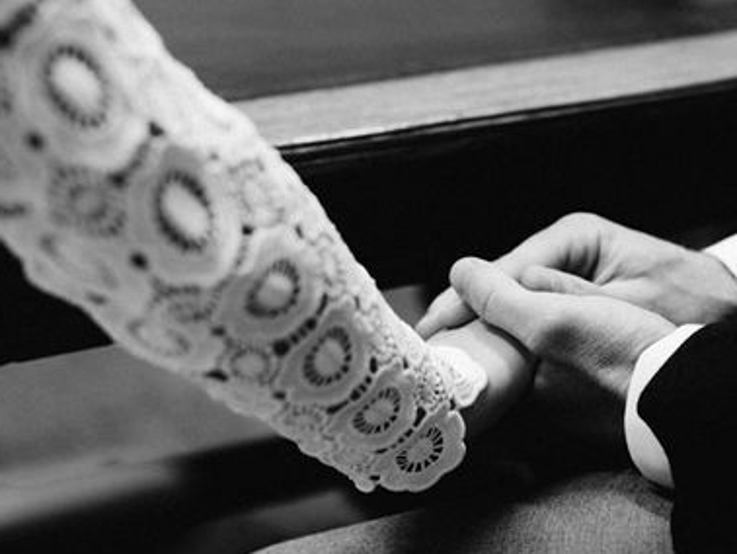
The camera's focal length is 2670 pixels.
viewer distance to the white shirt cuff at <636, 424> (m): 1.45
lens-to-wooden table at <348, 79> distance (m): 1.66
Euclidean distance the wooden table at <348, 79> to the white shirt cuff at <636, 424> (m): 0.33
